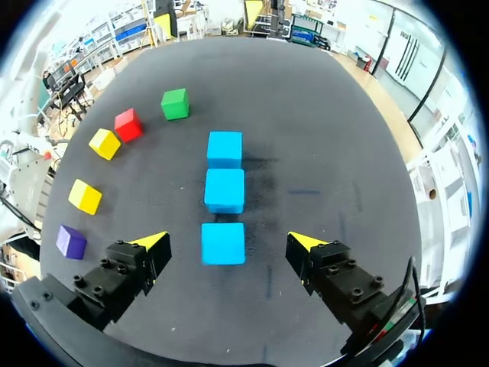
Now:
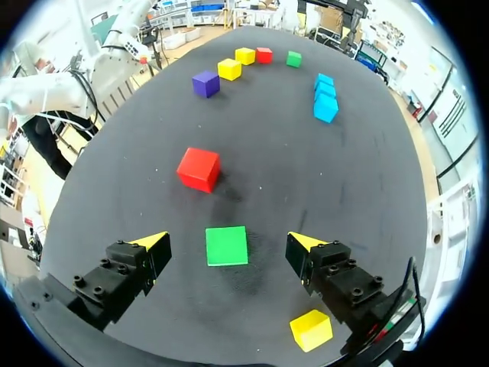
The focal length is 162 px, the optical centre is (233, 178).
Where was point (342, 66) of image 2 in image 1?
[270, 64]
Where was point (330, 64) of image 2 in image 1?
[249, 70]
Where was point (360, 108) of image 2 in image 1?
[309, 156]
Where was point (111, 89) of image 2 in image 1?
[37, 199]
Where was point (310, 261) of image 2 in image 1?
on the gripper
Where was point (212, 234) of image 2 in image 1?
moved
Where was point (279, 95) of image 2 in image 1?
[146, 229]
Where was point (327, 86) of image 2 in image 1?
[221, 178]
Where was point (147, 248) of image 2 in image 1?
on the gripper
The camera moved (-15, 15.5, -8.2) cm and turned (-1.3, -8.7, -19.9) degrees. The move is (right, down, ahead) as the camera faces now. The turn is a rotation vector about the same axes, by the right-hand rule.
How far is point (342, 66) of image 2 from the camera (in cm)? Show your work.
In image 1: (270, 64)
Lens distortion: too large to triangulate
Depth by eye ≈ 33.6 cm
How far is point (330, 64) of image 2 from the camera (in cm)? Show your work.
In image 1: (249, 70)
Lens distortion: too large to triangulate
Depth by eye ≈ 32.6 cm
